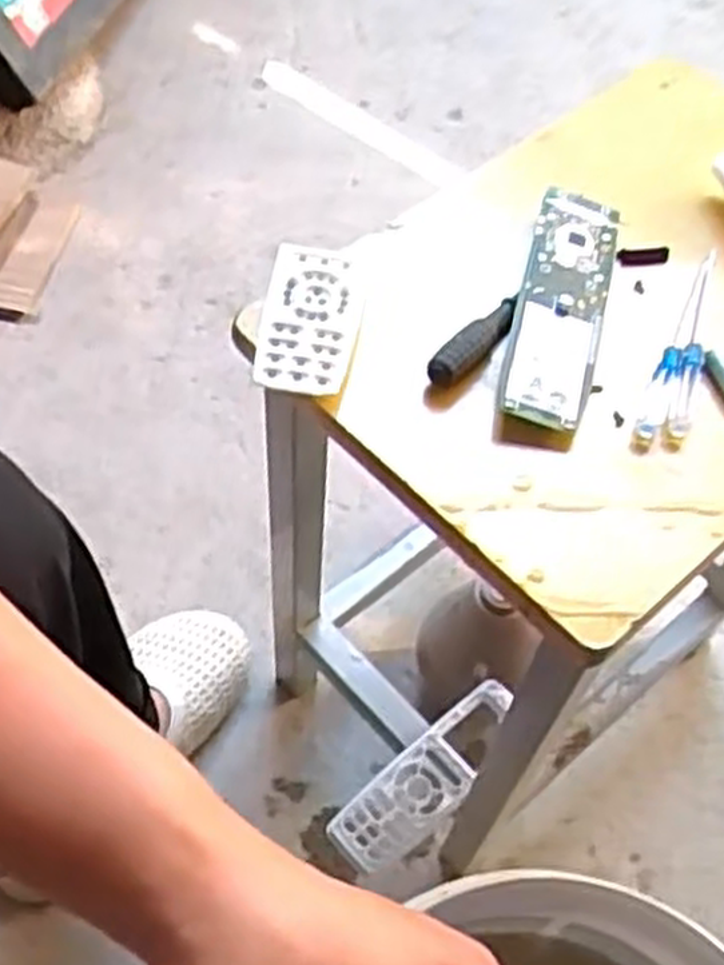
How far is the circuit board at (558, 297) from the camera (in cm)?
50.4
